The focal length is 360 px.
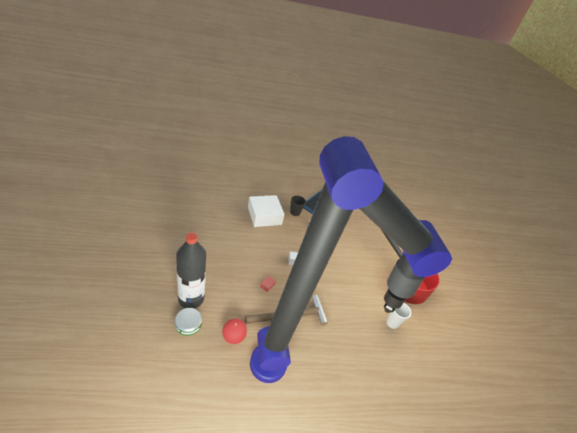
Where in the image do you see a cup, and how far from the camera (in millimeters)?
[296, 205], 1588 millimeters

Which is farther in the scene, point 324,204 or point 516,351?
point 516,351

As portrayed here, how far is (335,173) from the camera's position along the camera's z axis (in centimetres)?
58.2

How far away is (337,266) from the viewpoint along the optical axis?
1.47 meters

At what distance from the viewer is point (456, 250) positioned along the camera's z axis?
1.68 m

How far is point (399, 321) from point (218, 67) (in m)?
2.27

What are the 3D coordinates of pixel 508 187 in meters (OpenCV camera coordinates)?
(1.348, -0.179, 2.200)

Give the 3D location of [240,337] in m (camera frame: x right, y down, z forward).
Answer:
(-0.149, 0.374, 1.110)

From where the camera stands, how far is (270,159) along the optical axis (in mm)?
1943

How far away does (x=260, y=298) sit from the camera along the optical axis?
1289 millimetres

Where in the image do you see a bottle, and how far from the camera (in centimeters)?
(191, 272), 107.4 centimeters

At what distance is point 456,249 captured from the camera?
66.36 inches

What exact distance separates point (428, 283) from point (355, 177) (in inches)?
41.76

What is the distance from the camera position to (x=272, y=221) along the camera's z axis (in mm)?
1553

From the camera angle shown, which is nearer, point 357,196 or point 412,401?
point 357,196

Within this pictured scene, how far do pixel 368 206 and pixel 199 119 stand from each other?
1698 mm

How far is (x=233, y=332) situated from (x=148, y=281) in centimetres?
37.7

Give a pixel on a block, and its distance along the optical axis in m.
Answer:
(267, 283), 1.310 m

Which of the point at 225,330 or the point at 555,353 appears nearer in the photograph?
the point at 225,330

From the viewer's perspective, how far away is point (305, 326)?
124.0 cm
